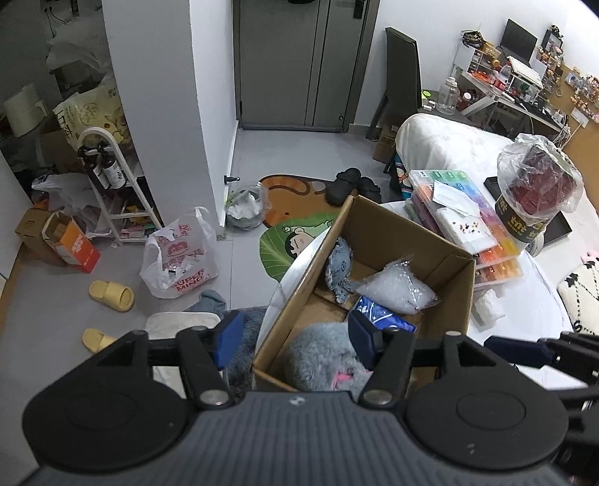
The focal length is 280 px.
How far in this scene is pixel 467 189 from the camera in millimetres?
391

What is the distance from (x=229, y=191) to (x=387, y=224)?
44.59 inches

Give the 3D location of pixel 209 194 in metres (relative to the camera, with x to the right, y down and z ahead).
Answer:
(-0.325, -0.209, 1.001)

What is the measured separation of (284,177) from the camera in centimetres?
149.4

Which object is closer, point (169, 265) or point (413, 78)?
point (169, 265)

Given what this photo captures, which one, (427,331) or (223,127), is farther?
(223,127)

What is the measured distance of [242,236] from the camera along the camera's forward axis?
123.7cm

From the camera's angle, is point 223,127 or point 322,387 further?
point 223,127

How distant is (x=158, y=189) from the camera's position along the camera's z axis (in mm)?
940

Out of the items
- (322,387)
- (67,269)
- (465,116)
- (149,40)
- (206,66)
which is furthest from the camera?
(465,116)

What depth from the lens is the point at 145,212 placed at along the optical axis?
1014 mm

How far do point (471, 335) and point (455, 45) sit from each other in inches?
73.24

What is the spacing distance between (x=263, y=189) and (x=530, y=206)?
41.12 inches

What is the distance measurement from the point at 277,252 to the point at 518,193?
99.4 centimetres

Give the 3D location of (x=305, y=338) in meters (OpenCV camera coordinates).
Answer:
(0.007, 0.071, 0.215)

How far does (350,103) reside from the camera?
1.631m

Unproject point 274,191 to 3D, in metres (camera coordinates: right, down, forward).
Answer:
(-0.111, -0.305, 1.427)

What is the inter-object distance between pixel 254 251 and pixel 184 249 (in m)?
0.351

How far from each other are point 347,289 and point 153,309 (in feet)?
3.101

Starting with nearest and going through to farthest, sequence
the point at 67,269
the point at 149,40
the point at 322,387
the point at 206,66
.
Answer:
1. the point at 322,387
2. the point at 149,40
3. the point at 206,66
4. the point at 67,269

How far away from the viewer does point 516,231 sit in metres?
0.345

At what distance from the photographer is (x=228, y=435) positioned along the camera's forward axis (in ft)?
0.151

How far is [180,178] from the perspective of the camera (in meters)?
0.916
